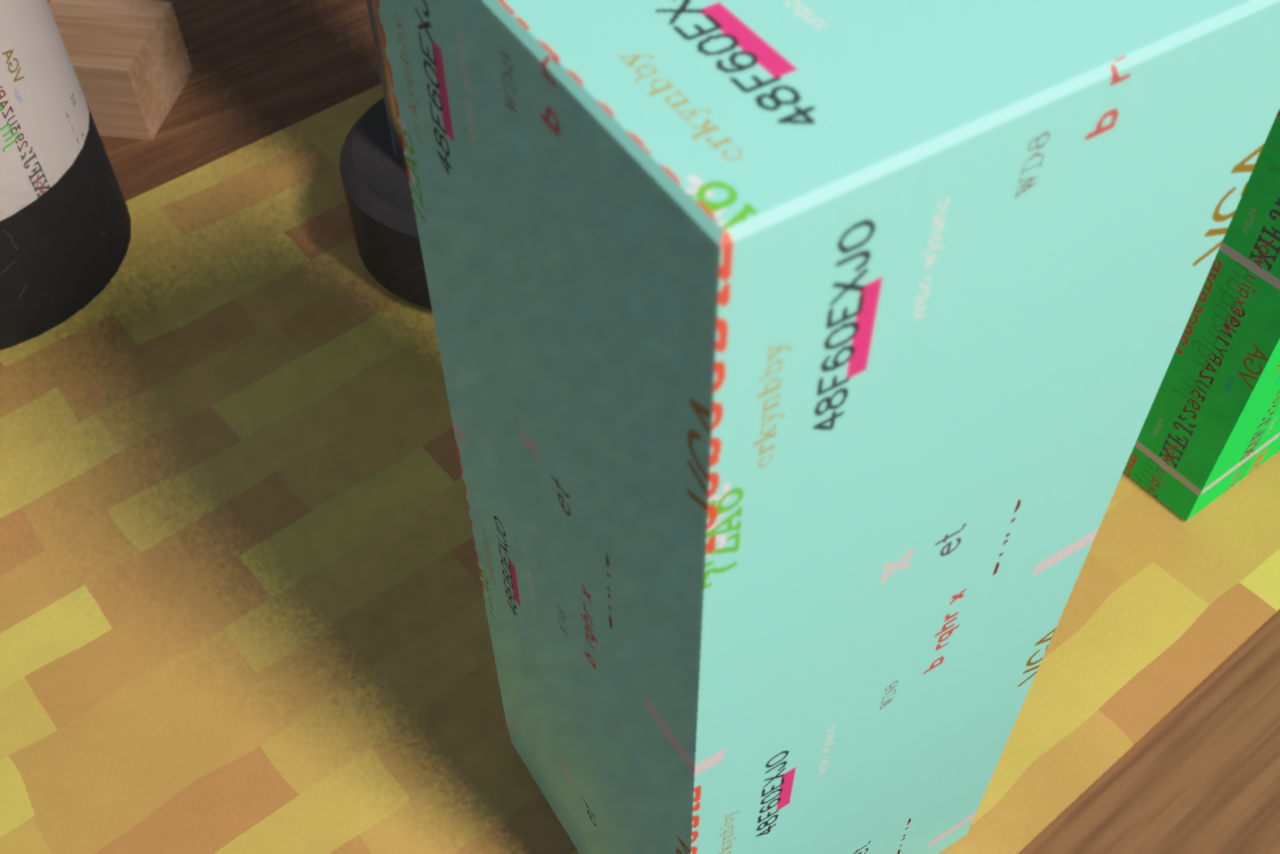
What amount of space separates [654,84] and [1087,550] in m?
0.12

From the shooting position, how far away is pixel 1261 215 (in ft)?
0.90

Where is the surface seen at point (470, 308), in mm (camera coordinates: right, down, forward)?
(-22, -16, 178)

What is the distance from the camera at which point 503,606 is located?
0.796 ft

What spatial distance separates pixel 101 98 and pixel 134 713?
0.22 metres

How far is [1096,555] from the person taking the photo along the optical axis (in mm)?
330

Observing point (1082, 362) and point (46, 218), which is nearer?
point (1082, 362)

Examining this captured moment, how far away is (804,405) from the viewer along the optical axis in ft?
0.43

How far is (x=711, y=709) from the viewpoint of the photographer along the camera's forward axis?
16.7 cm

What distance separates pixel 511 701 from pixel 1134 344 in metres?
0.16

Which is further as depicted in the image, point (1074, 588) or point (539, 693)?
point (1074, 588)

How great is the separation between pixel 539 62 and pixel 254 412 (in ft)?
0.85

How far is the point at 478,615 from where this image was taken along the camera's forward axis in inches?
12.63

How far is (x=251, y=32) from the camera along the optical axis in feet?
1.56

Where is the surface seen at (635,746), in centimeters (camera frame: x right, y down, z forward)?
(-0.1, 4.7, 20.0)

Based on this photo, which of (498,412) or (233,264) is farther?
(233,264)

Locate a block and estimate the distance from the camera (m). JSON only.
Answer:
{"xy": [125, 61], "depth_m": 0.421}

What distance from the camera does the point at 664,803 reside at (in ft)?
0.65
